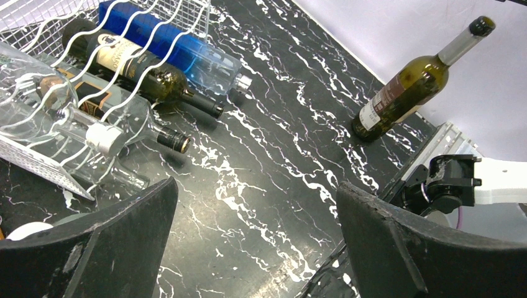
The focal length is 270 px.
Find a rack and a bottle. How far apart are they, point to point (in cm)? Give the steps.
Rack: at (33, 18), depth: about 52.2 cm
Bottle: at (417, 83), depth: about 45.7 cm
Offset across the image: about 73.0 cm
Depth offset = 52.2 - 45.7 = 6.5 cm
Total distance = sqrt(offset across the image^2 + depth offset^2) = sqrt(73.0^2 + 6.5^2) = 73.3 cm
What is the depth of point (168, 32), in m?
0.49
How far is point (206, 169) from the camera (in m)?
0.48
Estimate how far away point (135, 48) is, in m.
0.46
